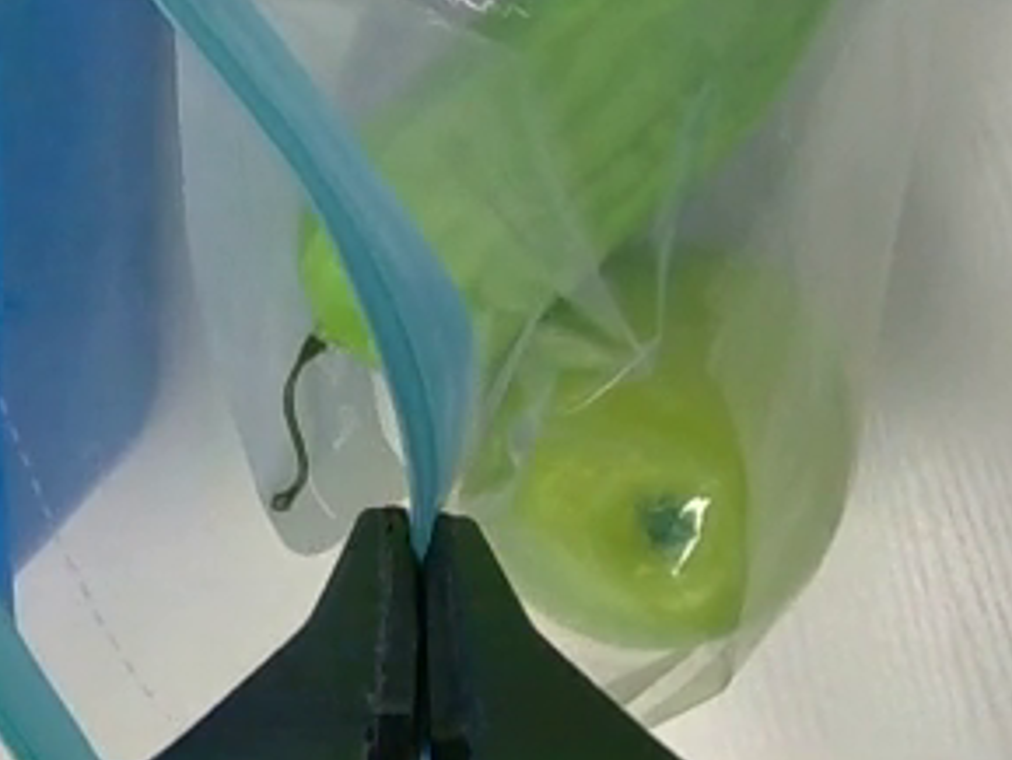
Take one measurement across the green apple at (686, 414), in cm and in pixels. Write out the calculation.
Physical span ~ 8.6 cm
Edges: (597, 638), (746, 264)
Apparent span = sqrt((746 - 597)**2 + (638 - 264)**2) = 403 px
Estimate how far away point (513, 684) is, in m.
0.10
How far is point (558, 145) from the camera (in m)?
0.27
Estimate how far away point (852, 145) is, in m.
0.29
